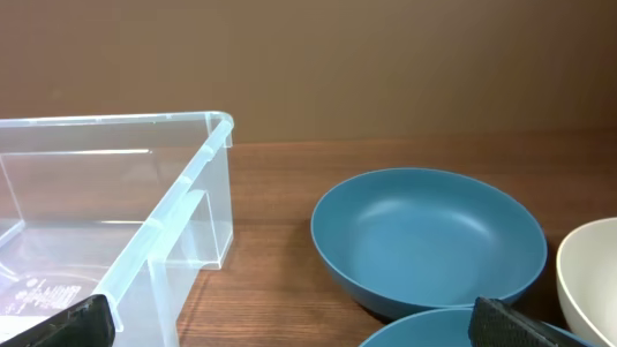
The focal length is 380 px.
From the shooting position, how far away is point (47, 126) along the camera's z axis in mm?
390

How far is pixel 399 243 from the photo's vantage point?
1.271 feet

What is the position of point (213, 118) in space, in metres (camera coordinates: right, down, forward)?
(-0.094, -0.055, 0.369)

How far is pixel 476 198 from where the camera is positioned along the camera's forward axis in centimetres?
39.4

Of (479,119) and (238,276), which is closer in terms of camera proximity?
(238,276)

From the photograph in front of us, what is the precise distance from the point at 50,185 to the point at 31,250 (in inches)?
2.98

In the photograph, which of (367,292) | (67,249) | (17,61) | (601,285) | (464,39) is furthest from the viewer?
(17,61)

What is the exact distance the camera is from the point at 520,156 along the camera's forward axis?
0.538 m

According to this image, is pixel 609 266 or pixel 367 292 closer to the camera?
pixel 367 292

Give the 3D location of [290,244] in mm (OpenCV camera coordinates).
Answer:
(-20, 76, 397)

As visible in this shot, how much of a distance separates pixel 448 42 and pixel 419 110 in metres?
0.107

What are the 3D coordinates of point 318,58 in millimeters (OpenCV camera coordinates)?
(15, -172, 561)

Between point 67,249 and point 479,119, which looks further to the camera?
point 479,119

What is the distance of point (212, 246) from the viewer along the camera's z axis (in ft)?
1.169

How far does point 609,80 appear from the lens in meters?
0.563

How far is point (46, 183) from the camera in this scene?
42.5 cm

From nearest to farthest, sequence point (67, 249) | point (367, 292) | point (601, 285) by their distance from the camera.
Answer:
point (367, 292) < point (601, 285) < point (67, 249)

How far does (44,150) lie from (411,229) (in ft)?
1.346

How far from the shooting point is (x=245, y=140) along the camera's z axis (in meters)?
0.631

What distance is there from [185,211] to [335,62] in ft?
1.235

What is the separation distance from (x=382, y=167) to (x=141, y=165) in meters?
0.315

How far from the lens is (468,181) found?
40.2cm

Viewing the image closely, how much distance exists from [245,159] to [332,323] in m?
0.333
